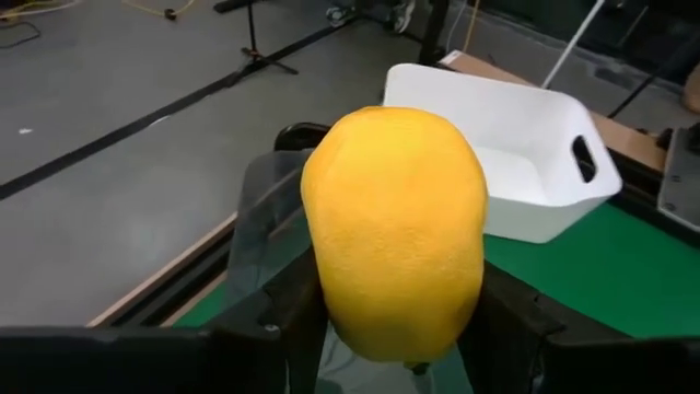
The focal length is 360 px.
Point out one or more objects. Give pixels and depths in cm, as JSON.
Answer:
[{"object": "yellow lemon", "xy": [396, 229], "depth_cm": 7.3}]

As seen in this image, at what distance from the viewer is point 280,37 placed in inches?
92.34

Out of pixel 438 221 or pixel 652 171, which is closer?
pixel 438 221

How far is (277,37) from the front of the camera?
234.0 cm

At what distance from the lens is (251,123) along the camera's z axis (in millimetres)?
1746

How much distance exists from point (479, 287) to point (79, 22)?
301.1 cm

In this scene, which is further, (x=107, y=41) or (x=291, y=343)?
(x=107, y=41)

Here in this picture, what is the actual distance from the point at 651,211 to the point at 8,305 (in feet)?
5.087

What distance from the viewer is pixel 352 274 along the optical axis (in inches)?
2.95

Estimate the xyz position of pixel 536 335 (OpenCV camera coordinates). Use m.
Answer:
(0.030, 0.022, 0.058)

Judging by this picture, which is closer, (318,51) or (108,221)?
(108,221)

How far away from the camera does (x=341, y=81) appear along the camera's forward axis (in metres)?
2.081

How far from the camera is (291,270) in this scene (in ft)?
0.286

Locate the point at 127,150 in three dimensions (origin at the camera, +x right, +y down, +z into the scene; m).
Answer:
(-0.989, -0.222, 1.538)

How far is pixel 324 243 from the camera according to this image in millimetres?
77

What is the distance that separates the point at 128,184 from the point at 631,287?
1.603 m

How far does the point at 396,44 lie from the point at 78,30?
202.6 cm

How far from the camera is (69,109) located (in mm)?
1678
